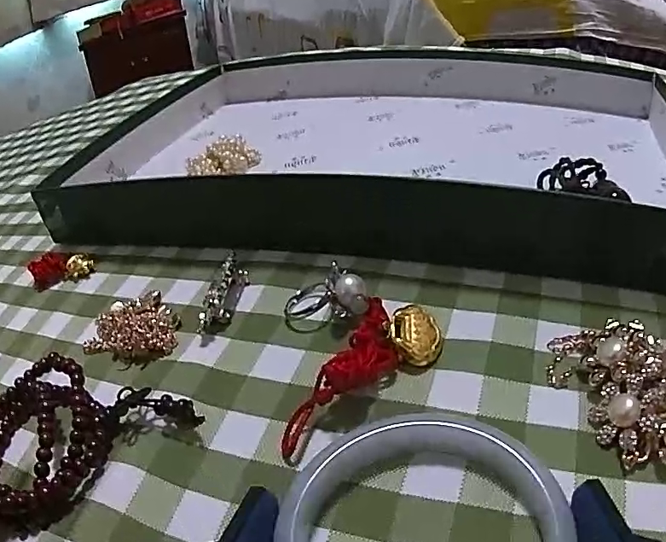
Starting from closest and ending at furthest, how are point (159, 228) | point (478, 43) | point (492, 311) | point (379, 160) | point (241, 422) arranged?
point (241, 422), point (492, 311), point (159, 228), point (379, 160), point (478, 43)

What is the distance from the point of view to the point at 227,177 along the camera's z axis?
0.665 feet

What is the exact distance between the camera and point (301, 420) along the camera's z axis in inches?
5.40

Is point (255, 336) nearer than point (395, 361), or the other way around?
point (395, 361)

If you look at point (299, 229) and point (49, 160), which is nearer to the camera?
point (299, 229)

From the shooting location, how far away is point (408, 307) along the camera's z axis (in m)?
0.163

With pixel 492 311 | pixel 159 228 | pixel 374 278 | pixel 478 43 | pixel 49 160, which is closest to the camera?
pixel 492 311

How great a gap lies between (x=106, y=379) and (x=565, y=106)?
0.323 metres

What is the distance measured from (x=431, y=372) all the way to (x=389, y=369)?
0.045ft

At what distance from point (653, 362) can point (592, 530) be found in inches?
2.28

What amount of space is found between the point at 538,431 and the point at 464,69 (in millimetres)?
286

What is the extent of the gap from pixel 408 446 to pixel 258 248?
0.122 meters

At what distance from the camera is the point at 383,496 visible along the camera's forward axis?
0.394 ft

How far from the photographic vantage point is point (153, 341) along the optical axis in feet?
0.584

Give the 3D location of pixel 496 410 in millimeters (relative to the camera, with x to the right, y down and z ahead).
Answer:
(45, 38, 136)

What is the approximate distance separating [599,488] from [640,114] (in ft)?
0.987

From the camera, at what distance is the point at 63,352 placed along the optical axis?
19.1 centimetres

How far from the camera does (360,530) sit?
0.113m

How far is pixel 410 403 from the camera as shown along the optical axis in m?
0.143

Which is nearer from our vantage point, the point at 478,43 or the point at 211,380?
the point at 211,380

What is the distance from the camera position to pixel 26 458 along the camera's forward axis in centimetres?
14.9

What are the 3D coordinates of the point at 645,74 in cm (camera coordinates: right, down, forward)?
(19.9, -14.2, 28.9)

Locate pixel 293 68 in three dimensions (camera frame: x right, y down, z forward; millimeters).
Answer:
(-34, -154, 378)
